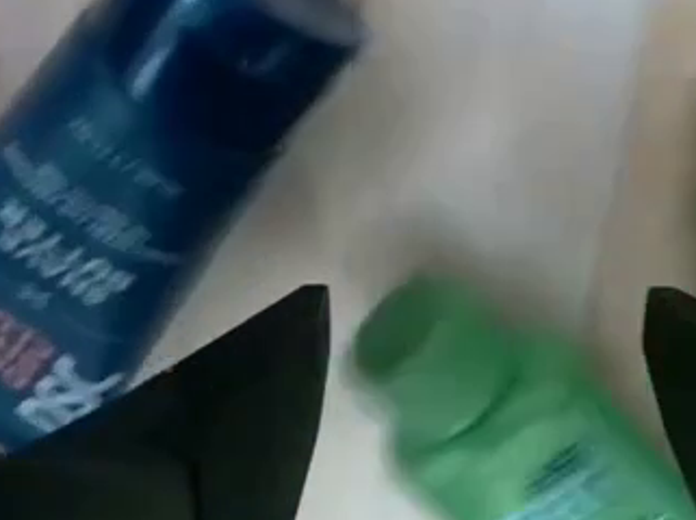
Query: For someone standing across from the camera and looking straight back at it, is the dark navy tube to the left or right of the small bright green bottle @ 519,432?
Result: right
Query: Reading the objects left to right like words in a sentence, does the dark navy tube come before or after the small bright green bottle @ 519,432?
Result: before
